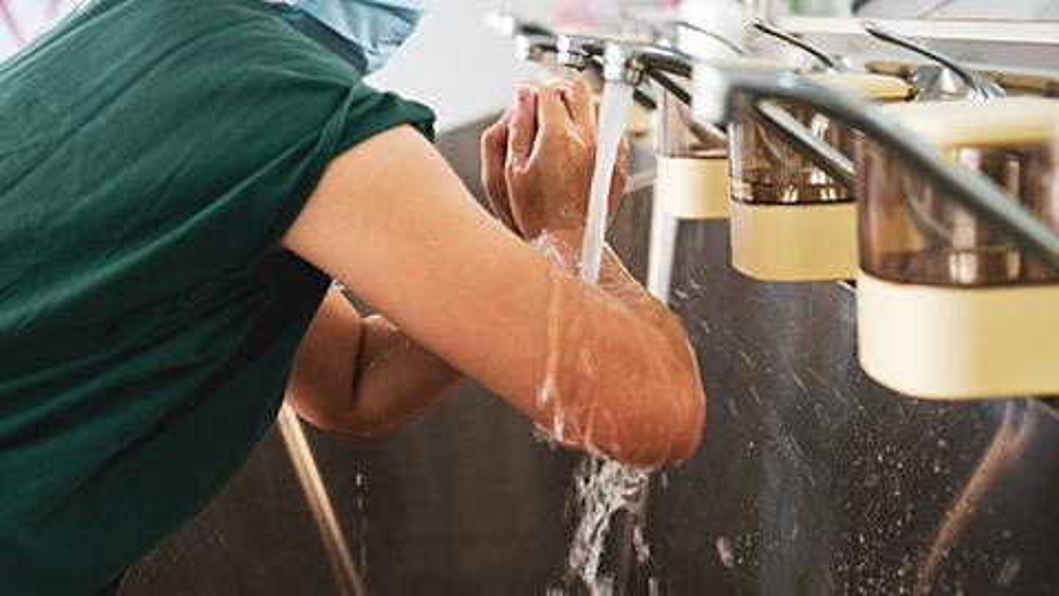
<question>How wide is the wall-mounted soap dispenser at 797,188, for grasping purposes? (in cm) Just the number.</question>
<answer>9</answer>
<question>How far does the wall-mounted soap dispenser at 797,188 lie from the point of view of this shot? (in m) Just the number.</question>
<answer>1.31</answer>
